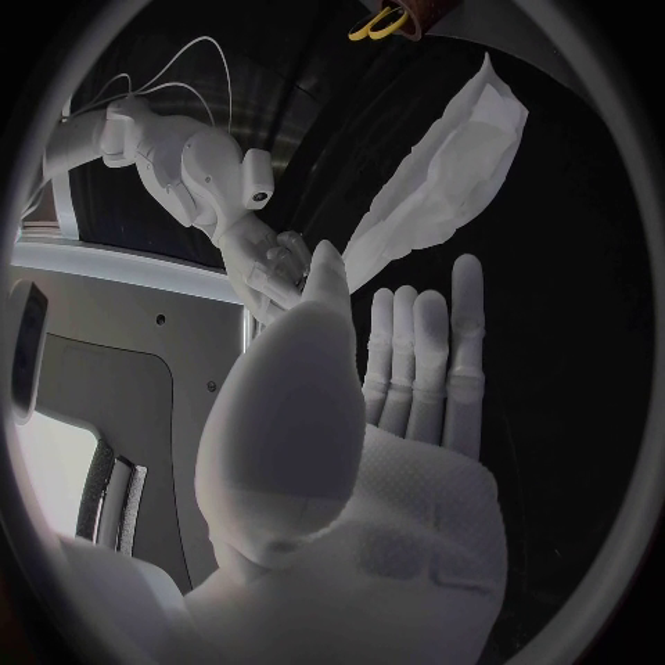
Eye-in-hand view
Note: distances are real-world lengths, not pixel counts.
What's the distance between the spot at pixel 205,373 and the spot at pixel 182,431?

~36.3 cm

how far apart the spot at pixel 187,281 and the spot at pixel 248,137

~96.0 cm

Check if the spot at pixel 187,281 is closer to camera than the spot at pixel 349,201.

no

Compare the depth of the spot at pixel 248,137 and the spot at pixel 205,373; which is closer to the camera?

the spot at pixel 248,137

Along the viewing direction, how far away is the spot at pixel 182,431?

~93.4 cm

How far away does the spot at pixel 176,275 sit from the point where this was shot?

~114.9 cm

Where along the depth axis is the spot at pixel 222,327, counting from the camera?

~128.2 cm

